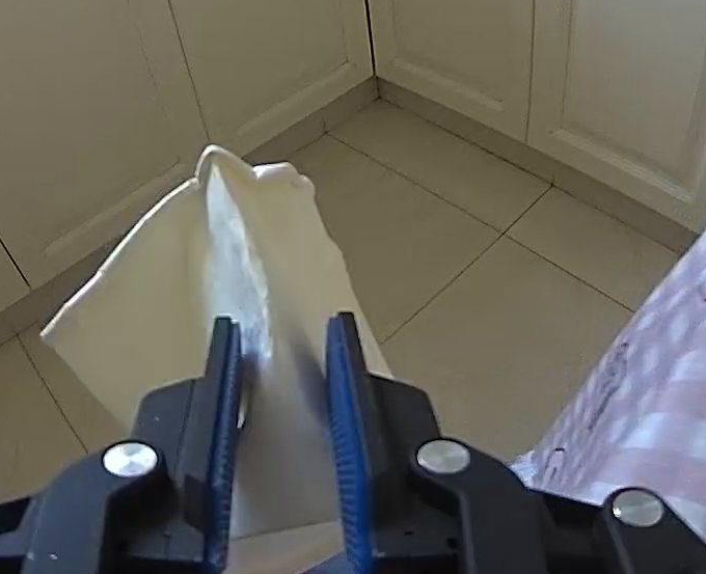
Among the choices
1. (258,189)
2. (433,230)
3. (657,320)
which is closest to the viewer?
(258,189)

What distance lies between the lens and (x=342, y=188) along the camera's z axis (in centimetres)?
126.2

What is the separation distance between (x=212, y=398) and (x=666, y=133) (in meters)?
1.008

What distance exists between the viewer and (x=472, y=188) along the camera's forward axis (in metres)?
1.225

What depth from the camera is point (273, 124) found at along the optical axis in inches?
49.07

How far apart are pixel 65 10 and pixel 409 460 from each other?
0.933 m

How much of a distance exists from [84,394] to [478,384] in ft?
2.067

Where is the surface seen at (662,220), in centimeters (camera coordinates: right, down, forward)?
(54.9, -9.6, 103.4)

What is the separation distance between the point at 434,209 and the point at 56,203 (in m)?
0.685

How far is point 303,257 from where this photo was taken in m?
0.138

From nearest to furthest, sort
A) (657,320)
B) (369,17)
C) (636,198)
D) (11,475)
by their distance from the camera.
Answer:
(657,320) → (11,475) → (636,198) → (369,17)

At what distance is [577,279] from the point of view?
1059 mm

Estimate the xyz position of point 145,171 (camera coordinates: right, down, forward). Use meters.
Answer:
(-0.369, -0.201, 1.088)

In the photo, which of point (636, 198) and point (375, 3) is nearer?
point (636, 198)

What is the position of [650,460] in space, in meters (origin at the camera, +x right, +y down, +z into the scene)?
(0.081, 0.049, 0.156)

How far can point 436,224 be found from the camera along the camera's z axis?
117.5cm

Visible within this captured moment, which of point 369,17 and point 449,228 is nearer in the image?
point 449,228

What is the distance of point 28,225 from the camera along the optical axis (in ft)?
3.179

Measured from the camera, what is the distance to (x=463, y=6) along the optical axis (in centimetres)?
106.2

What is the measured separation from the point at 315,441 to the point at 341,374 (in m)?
0.019

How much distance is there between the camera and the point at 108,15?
0.859m

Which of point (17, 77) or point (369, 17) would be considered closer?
point (17, 77)

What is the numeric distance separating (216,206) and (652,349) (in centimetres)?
22.1
